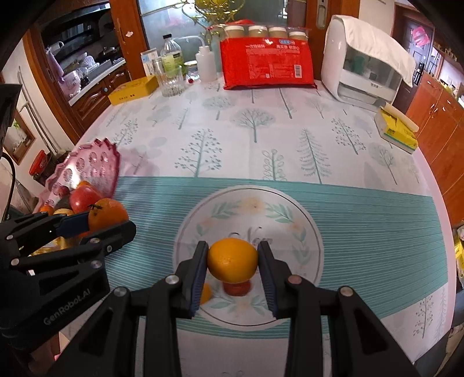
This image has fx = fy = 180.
### As seen in the frame, should the red package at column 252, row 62 be carried up or down to reach the red fruit at column 83, row 197?
Down

### The red fruit at column 83, row 197 stays put; to reach it, must the yellow box at column 139, row 88 move farther from the camera or closer to it?
Closer

### Getting the red fruit at column 83, row 197 to the little orange fruit at column 232, row 258 means moving it which way on screen, right or left?
Right

### For reaching the yellow box at column 139, row 88, does the little orange fruit at column 232, row 258 go up or down in the picture?
Up

### Quick check: is the little orange fruit at column 232, row 258 narrow enough for fingers that open to 3.1 inches? Write 1 for yes and 0 for no.
1

### which way does the red package need to move to get to the red fruit at column 83, row 197? left or right?
Left

### Tell me whether the red package is left or right of the yellow box at column 139, row 88 in the image.
Right

### If the yellow box at column 139, row 88 stays put, does the little orange fruit at column 232, row 258 need a nudge closer to the camera or farther from the camera to meet it?
Farther

